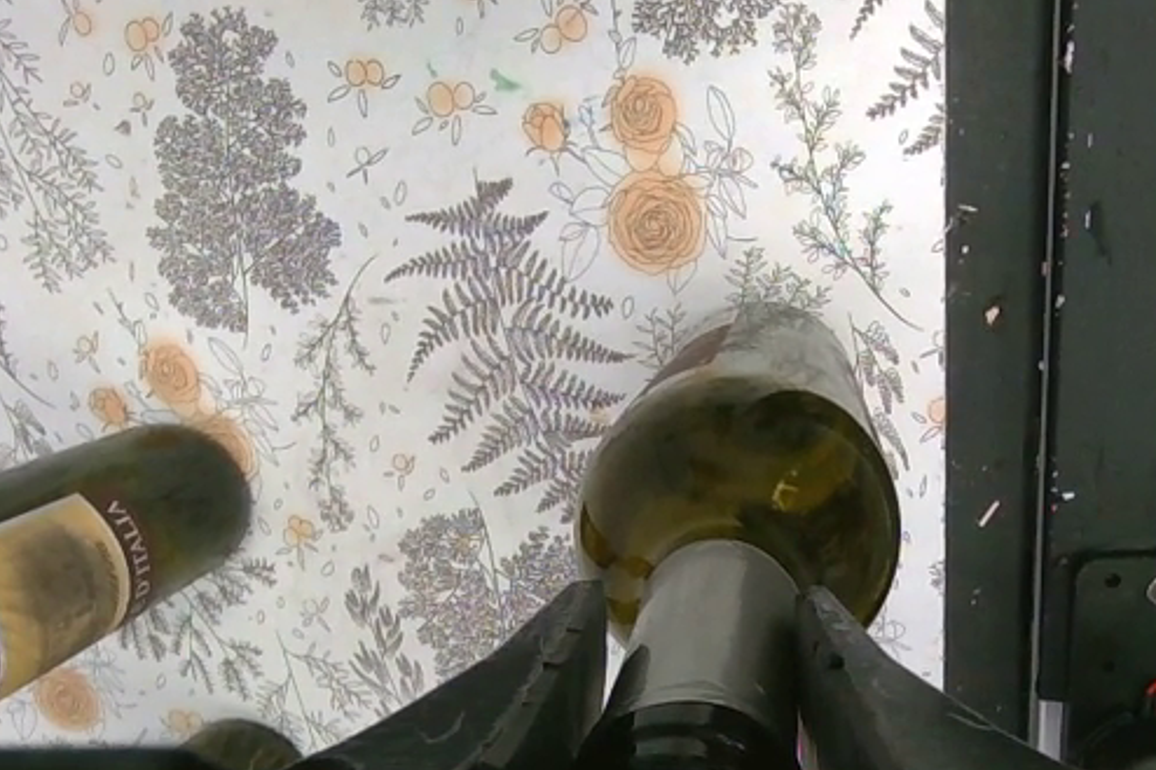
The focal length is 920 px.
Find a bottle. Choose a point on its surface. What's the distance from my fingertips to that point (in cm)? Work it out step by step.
Where the fingertips would meet: at (696, 609), depth ≈ 14.9 cm
Bottle: at (78, 539), depth ≈ 33.3 cm
Forward = object depth − fingertip depth = 33.3 − 14.9 = 18.4 cm
Right of the fingertips ≈ -23.0 cm
Down from the fingertips ≈ -0.1 cm
Distance = √(forward² + right² + down²) = √(18.4² + (-23.0)² + (-0.1)²) = 29.5 cm
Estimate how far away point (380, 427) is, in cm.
41.2
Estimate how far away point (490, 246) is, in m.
0.380
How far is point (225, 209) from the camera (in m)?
0.391
